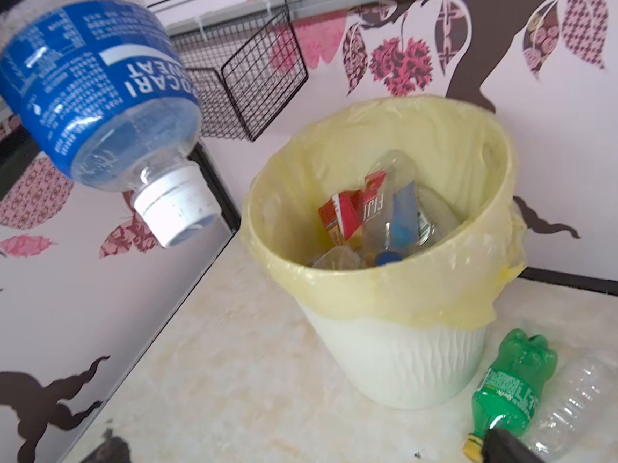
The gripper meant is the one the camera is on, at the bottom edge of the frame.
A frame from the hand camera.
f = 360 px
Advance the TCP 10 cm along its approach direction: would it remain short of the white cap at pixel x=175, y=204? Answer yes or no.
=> no
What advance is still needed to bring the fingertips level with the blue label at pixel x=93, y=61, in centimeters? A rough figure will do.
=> That'd be 8 cm.
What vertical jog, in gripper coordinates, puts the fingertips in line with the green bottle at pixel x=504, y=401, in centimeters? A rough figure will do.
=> It's 24 cm down in the gripper's frame.
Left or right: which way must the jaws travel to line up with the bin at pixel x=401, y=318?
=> Right, no doubt.
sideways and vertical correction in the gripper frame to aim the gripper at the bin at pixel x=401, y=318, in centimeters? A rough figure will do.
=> To line the gripper up with the bin at pixel x=401, y=318 in its own frame, it should move 8 cm right and 10 cm down.
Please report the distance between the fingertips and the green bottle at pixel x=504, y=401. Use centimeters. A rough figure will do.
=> Around 40 cm, I'd say.
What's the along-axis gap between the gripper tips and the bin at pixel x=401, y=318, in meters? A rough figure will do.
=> Looks like 0.18 m.
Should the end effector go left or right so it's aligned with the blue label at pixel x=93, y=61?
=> That's left.
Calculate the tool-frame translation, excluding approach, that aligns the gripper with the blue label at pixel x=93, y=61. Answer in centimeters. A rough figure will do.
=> Move 8 cm left and 8 cm up.
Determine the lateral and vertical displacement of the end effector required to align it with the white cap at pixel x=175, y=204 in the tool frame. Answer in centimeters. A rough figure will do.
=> The gripper should go 5 cm left and 3 cm up.
